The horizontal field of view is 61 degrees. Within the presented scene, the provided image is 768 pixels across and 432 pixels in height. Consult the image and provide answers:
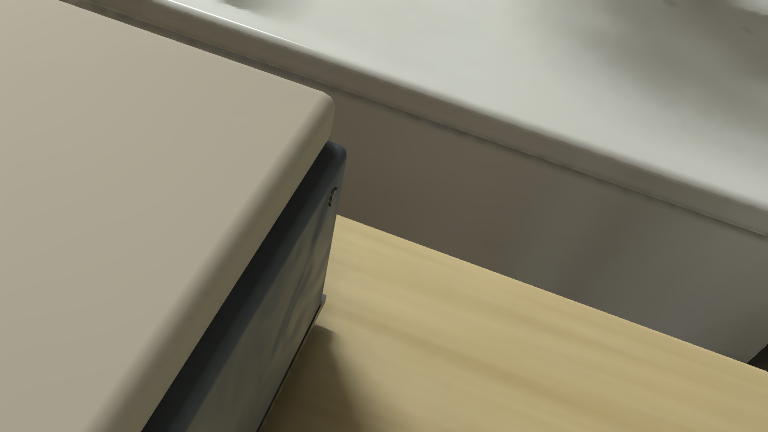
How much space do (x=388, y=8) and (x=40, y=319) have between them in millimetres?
379

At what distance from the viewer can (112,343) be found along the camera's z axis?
10.5cm

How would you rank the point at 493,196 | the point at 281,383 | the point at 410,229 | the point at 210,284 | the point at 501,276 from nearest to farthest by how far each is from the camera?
the point at 210,284 → the point at 281,383 → the point at 501,276 → the point at 493,196 → the point at 410,229

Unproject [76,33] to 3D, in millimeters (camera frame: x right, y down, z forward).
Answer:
(-75, -45, 159)

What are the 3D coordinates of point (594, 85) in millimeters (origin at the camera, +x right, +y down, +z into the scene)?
(137, -85, 423)

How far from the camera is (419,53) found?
412 mm

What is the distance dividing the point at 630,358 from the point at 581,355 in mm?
19

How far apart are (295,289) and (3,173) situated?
71mm

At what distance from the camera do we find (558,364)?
232 millimetres

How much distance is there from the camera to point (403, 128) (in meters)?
0.409

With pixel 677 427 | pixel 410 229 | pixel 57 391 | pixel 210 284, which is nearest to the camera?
pixel 57 391

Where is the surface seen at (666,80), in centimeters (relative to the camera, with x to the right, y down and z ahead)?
(19.3, -9.2, 44.3)

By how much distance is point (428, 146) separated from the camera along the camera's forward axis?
0.412 meters

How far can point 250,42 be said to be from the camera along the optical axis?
0.402 metres

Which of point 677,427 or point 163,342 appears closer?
point 163,342

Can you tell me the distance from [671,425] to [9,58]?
0.226 metres

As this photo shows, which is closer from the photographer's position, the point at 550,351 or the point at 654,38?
the point at 550,351

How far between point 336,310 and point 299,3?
26.5cm

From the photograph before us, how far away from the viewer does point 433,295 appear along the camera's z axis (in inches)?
9.59

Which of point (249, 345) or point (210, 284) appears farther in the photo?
point (249, 345)

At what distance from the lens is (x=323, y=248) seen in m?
0.186

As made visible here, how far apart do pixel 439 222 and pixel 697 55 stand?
22.8cm

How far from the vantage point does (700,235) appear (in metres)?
0.393
